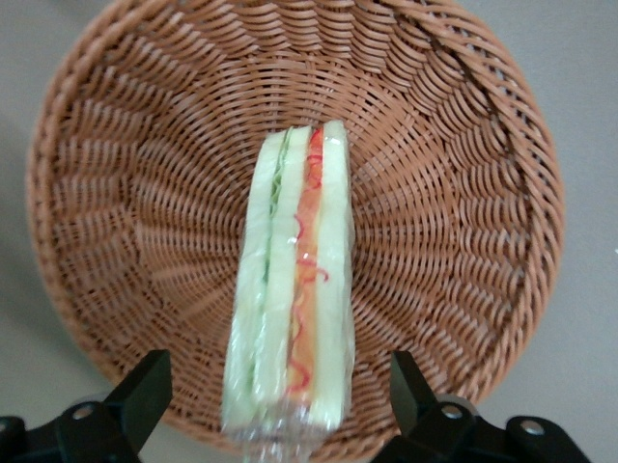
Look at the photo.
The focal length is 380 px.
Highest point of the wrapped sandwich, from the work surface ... 12.9cm
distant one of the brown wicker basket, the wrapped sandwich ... the brown wicker basket
